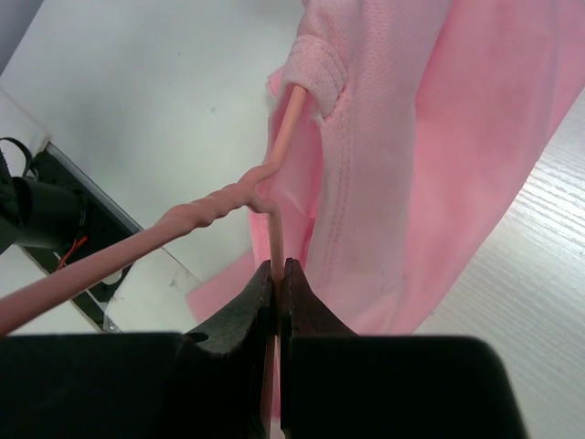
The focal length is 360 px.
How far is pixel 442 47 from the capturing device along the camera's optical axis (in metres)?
0.24

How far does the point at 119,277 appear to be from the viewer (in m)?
0.35

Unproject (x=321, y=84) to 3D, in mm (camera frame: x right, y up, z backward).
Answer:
(11, 58, -152)

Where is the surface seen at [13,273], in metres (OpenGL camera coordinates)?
(-0.321, -0.059, -0.407)

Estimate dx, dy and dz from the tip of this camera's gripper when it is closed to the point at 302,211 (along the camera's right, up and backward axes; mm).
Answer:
(10, 26, -98)

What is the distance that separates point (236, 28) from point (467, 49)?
0.21 metres

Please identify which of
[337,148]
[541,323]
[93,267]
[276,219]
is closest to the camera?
[93,267]

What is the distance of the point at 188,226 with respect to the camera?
4.10 inches

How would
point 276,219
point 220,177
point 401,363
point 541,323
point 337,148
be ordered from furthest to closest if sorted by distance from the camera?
point 220,177
point 541,323
point 337,148
point 276,219
point 401,363

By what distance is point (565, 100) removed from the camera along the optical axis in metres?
0.23

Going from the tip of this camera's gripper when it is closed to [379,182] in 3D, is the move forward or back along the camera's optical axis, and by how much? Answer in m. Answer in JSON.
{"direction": "forward", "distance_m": 0.051}

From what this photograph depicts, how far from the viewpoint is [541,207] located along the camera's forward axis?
0.763 ft

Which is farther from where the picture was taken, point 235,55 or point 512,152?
point 235,55

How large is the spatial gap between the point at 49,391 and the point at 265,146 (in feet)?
0.96

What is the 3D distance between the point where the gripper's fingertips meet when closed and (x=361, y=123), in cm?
8.3

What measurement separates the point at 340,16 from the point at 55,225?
1.042 feet

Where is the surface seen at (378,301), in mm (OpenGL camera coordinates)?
(55, -52, -237)

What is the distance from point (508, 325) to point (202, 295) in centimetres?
23.0

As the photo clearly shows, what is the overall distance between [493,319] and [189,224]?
0.21m

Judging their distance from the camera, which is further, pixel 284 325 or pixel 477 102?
pixel 477 102

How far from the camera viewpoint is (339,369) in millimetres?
32

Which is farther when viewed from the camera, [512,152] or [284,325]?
[512,152]

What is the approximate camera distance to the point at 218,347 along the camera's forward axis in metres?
0.07

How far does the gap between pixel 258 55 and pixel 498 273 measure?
10.57 inches

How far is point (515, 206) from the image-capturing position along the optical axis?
0.781 feet

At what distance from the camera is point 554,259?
0.741ft

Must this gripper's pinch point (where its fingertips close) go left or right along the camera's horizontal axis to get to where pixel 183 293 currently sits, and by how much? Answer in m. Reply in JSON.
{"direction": "left", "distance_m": 0.092}
